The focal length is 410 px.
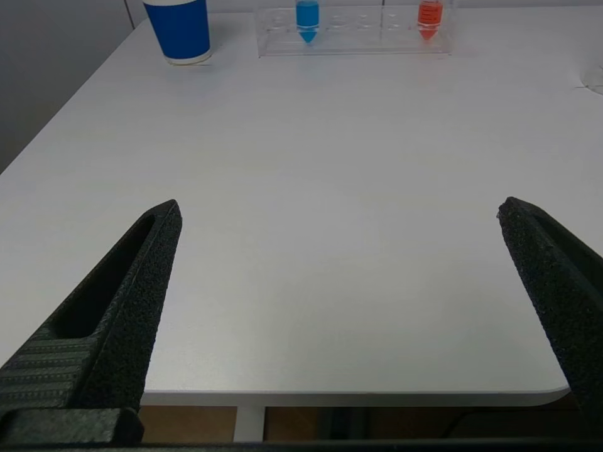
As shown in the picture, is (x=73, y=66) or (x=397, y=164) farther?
(x=73, y=66)

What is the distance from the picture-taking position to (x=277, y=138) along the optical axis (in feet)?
1.268

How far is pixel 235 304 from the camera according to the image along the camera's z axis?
260mm

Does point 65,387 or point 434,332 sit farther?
point 434,332

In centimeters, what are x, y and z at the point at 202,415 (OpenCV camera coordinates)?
(-6.0, 11.5, 24.7)

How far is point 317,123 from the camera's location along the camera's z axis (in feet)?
1.318

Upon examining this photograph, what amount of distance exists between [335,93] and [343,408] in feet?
1.057

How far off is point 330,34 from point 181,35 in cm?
17.9

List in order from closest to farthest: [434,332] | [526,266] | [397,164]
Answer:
[526,266] < [434,332] < [397,164]

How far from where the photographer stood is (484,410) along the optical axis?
0.732ft

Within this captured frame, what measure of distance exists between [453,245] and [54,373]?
26.3 centimetres

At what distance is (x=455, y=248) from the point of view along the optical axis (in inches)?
11.13

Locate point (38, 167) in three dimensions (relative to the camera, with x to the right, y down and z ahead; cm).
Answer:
(-24.1, -5.4, 37.6)

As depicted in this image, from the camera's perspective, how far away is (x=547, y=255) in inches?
3.71

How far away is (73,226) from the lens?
31.8 centimetres

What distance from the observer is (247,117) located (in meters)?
0.416

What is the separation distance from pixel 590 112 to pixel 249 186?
0.348 m

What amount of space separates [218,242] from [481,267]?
18.5 centimetres

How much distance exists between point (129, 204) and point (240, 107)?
16.4cm

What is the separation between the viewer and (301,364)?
229 mm

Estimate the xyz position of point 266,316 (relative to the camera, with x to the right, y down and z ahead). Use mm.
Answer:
(-21, 56, 251)

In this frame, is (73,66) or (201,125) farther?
(73,66)

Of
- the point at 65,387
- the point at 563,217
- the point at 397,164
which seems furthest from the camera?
the point at 397,164
